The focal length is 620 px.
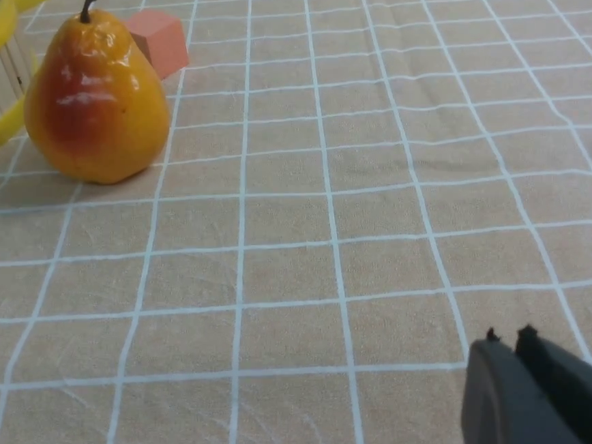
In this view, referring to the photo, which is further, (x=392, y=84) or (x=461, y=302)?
(x=392, y=84)

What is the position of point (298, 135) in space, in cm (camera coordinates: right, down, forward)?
(0.1, -5.4, 38.8)

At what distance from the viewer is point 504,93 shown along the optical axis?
40.3 cm

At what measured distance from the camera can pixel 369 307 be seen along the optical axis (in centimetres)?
28.1

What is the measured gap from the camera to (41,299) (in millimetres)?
298

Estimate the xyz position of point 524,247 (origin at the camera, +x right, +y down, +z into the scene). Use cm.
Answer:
(10.9, 1.2, 30.3)

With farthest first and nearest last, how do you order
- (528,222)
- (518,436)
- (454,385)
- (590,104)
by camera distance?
(590,104)
(528,222)
(454,385)
(518,436)

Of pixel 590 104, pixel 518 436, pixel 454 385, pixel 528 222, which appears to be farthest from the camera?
pixel 590 104

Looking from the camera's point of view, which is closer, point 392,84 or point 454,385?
point 454,385

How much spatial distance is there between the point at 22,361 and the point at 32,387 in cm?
1.7

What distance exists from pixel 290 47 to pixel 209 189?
0.17 meters

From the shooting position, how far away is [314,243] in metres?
0.32

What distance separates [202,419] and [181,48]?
0.29 meters

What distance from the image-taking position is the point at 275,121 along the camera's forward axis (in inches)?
15.80

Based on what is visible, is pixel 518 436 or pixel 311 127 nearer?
pixel 518 436

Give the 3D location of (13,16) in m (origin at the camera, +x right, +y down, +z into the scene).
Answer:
(-0.184, -0.135, 0.400)

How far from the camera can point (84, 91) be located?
313 millimetres

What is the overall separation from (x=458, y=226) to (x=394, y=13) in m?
0.25

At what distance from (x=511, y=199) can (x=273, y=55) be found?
8.71 inches

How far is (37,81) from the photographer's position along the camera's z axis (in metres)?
0.32

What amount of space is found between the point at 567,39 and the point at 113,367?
37.5 centimetres

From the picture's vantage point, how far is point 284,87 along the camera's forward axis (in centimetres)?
43.2

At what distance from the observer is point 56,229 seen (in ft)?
1.11
